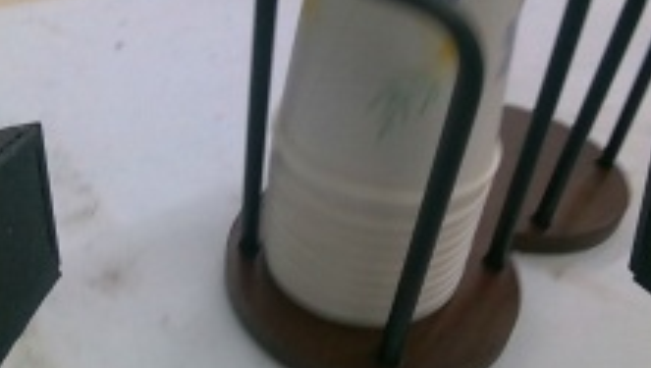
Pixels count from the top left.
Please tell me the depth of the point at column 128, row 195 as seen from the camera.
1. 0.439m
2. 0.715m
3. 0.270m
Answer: 3.
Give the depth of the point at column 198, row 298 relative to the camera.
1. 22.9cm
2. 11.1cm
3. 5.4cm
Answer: 1.
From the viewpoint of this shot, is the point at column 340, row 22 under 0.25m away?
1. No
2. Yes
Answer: 2.
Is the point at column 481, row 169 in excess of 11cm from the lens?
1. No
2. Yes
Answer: 2.
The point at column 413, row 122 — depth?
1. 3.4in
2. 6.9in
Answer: 2.
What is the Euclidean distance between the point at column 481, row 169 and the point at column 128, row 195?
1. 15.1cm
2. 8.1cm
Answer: 1.
